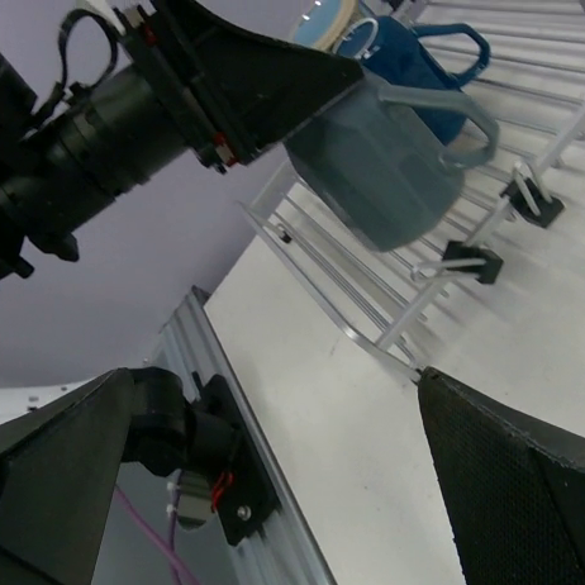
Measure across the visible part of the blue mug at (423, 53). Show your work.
Real size: about 13.0 cm
Endpoints: (336, 46), (488, 59)
Size in pixels = sqrt((488 - 336)^2 + (59 - 46)^2) = 153 px
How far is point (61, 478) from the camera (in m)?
0.10
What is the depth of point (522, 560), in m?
0.09
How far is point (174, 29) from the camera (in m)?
0.23
